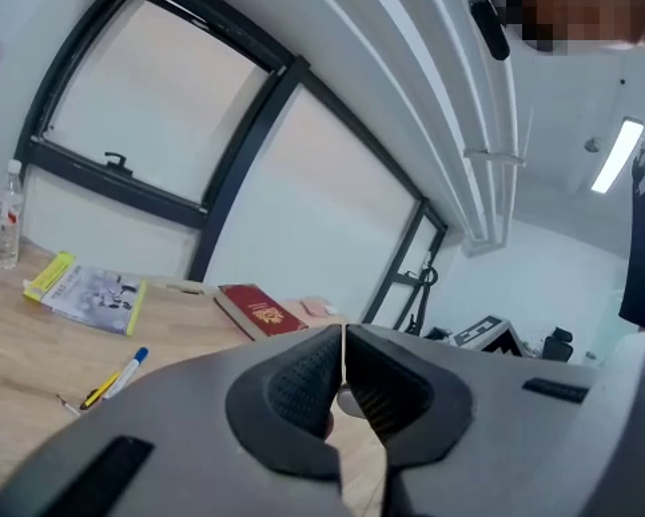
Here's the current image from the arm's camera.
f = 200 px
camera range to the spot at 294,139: 96.6 cm
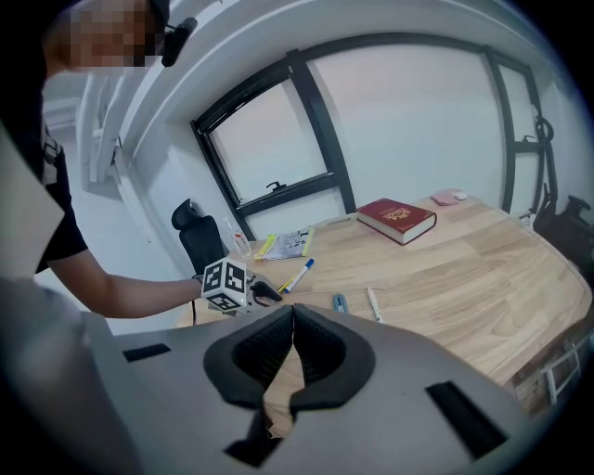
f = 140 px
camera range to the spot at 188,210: 83.0 cm
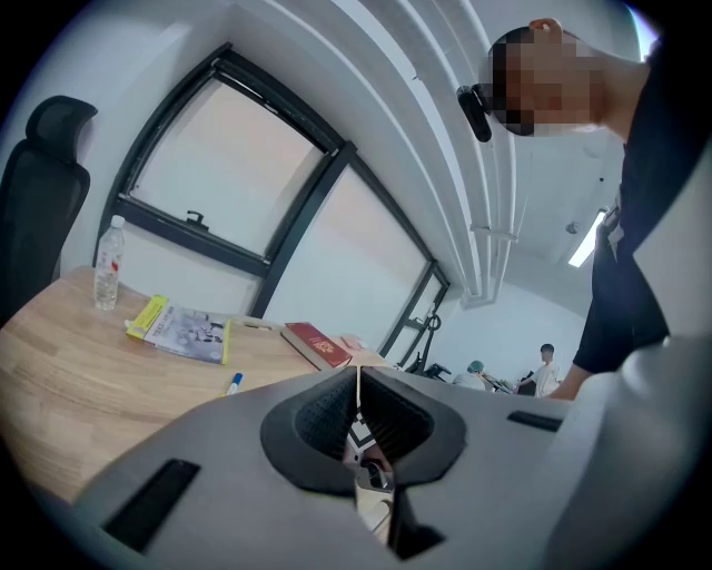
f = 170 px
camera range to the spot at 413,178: 98.7 cm
